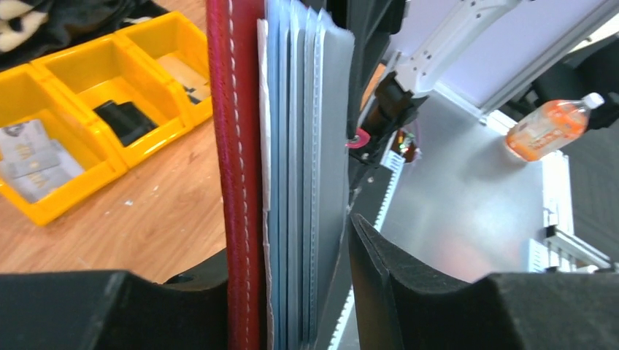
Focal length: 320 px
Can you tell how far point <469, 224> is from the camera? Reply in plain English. Approximately 0.652 meters.
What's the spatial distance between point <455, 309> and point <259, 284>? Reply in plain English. Close to 0.046 meters.
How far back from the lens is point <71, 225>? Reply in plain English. Maybe 0.410 meters.
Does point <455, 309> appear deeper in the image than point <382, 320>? No.
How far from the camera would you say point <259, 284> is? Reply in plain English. Close to 0.074 meters.
